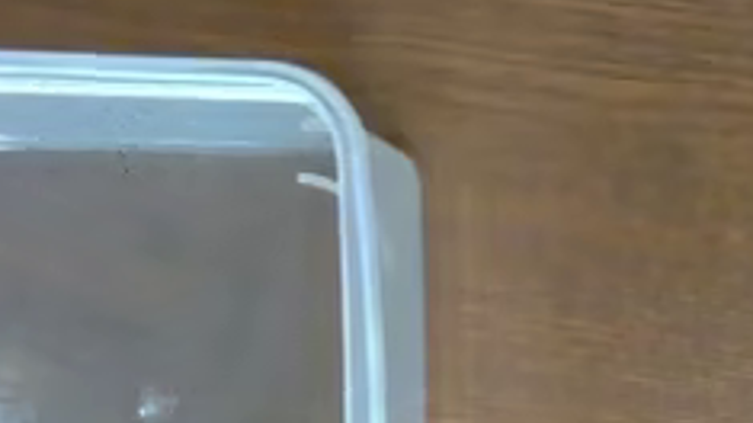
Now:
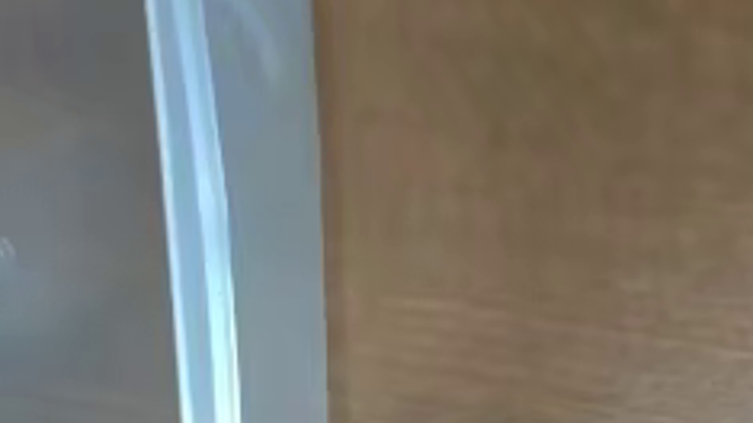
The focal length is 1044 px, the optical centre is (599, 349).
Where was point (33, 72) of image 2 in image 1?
[204, 263]
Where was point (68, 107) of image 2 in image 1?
[229, 289]
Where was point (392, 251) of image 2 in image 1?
[478, 400]
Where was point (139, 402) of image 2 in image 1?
out of view
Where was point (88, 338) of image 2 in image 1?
out of view
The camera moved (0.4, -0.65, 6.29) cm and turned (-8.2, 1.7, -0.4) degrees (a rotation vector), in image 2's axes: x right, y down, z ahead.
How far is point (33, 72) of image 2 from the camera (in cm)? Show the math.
In image 1: (204, 263)
Lens distortion: small
Without the rotation = (204, 263) rotated by (8.2, -1.7, 0.4) degrees = (160, 105)
Disparity in x = 160 - 33 = 127 px
Pixels from centre = 160 - 599 = -439 px
Depth = (focal length * move right - pixels from centre * move ahead) / disparity = (1044 * 0.4 - (-439) * 6.29) / 127 = (417.6 - (-2761.31)) / 127 = 3178.91 / 127 = 25.0 cm
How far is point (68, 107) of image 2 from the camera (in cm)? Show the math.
In image 1: (229, 289)
Lens distortion: small
Without the rotation = (229, 289) rotated by (8.2, -1.7, 0.4) degrees = (187, 132)
Disparity in x = 187 - 68 = 119 px
Pixels from centre = 187 - 599 = -412 px
Depth = (focal length * move right - pixels from centre * move ahead) / disparity = (1044 * 0.4 - (-412) * 6.29) / 119 = (417.6 - (-2591.48)) / 119 = 3009.08 / 119 = 25.3 cm
